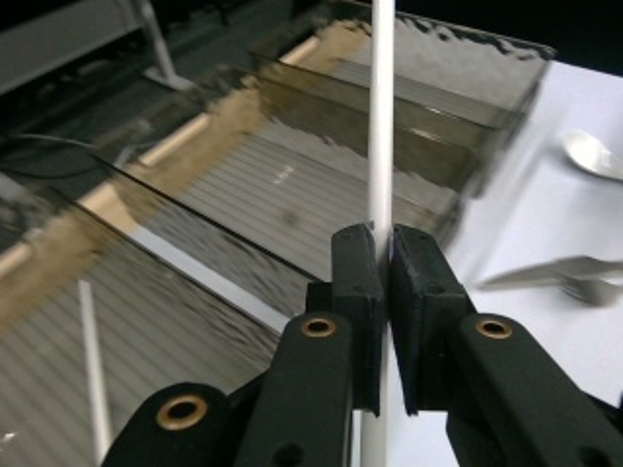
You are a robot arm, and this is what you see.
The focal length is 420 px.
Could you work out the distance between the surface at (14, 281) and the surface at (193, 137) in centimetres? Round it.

From the surface at (14, 281) to the surface at (193, 137) it is 19 cm.

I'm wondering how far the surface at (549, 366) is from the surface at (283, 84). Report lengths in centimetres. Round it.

Measured point to point, the surface at (283, 84) and the surface at (549, 366) are 40 cm apart.

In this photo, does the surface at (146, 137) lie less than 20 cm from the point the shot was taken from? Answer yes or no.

no

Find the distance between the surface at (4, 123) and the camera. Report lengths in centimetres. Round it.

The distance from the camera to the surface at (4, 123) is 170 cm.

